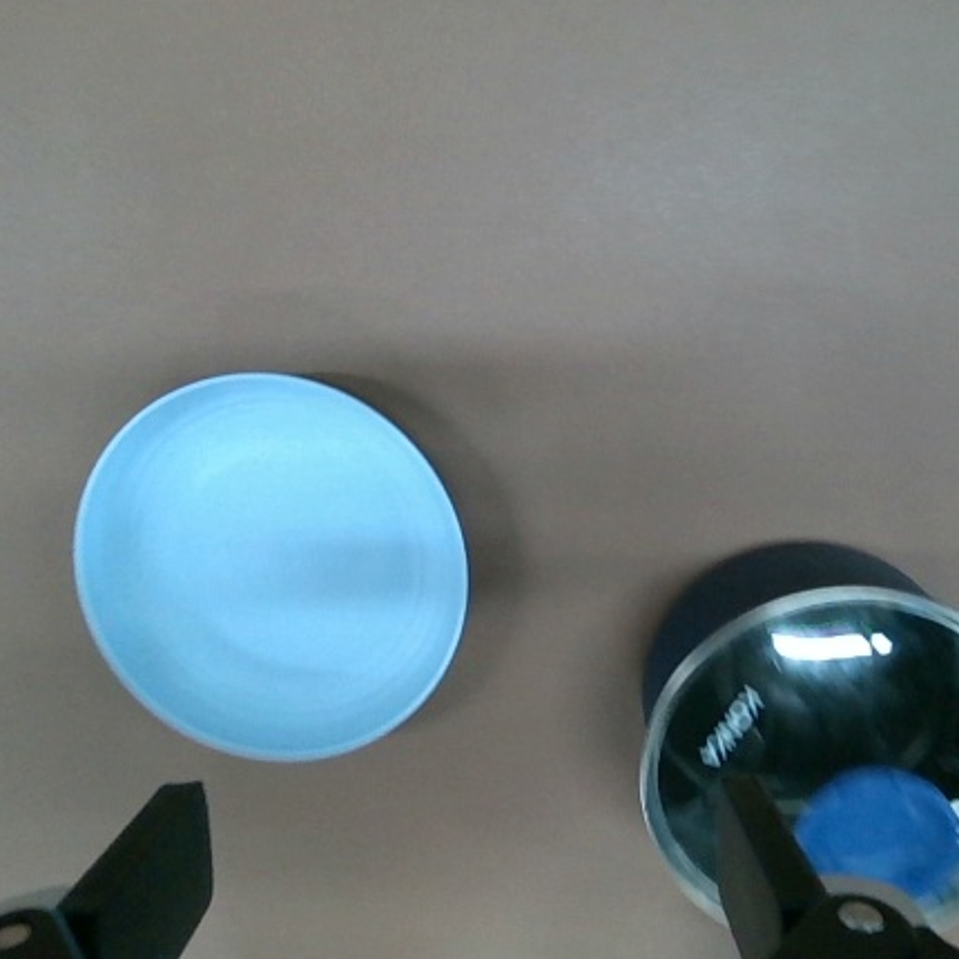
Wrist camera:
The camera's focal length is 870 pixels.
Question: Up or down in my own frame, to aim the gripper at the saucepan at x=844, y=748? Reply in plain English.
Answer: In the gripper's own frame, pointing straight at the saucepan at x=844, y=748 requires the gripper to move down.

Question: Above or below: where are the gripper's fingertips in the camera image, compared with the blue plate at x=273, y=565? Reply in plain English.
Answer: The gripper's fingertips appear below the blue plate at x=273, y=565 in the camera image.

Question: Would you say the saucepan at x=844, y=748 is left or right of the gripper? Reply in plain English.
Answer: To reach the saucepan at x=844, y=748, the hand has to go right.

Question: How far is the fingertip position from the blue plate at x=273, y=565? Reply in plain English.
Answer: Distance from the claw tips to the blue plate at x=273, y=565 is estimated at 12.1 in.

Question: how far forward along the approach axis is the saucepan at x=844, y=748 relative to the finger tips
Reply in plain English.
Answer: Depth-wise, along the approach, the saucepan at x=844, y=748 lies in front of the fingers by 7.2 in.

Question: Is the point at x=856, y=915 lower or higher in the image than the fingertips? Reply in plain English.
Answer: The point at x=856, y=915 is lower in the image.

